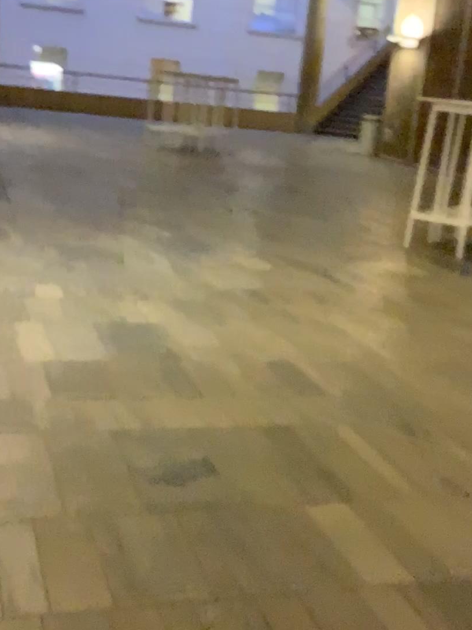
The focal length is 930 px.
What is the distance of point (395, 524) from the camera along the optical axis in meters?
2.69

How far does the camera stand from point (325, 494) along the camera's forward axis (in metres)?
2.84

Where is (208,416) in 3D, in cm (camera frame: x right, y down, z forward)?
(-10, 37, 337)

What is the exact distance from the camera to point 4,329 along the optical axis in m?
4.10

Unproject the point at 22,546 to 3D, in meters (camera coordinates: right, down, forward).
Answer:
(-0.54, 0.58, 2.36)

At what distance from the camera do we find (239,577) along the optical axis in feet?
7.59

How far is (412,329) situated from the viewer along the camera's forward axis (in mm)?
4865

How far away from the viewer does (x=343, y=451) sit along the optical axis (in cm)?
320

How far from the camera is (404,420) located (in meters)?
3.56

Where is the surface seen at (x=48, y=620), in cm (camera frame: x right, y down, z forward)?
(-41, 67, 206)

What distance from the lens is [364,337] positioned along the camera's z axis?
4603 mm

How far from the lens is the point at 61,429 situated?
10.2 ft
